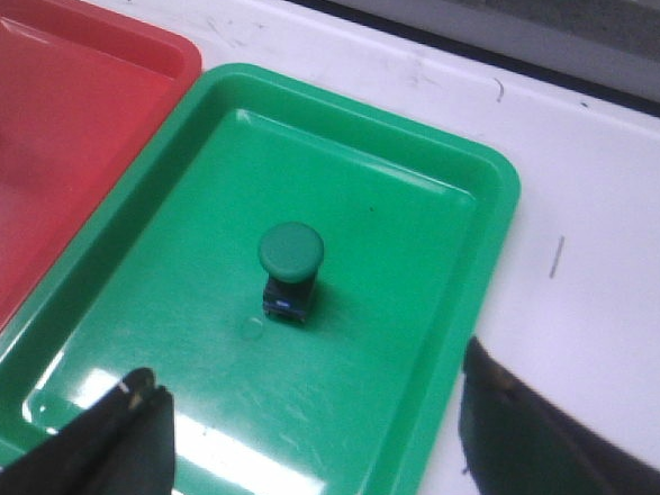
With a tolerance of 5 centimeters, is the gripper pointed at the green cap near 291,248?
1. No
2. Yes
2. Yes
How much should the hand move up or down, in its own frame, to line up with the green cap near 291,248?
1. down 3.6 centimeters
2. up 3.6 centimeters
1. down 3.6 centimeters
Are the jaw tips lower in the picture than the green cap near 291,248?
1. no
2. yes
2. yes
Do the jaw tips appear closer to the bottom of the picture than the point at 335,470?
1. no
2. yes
1. no
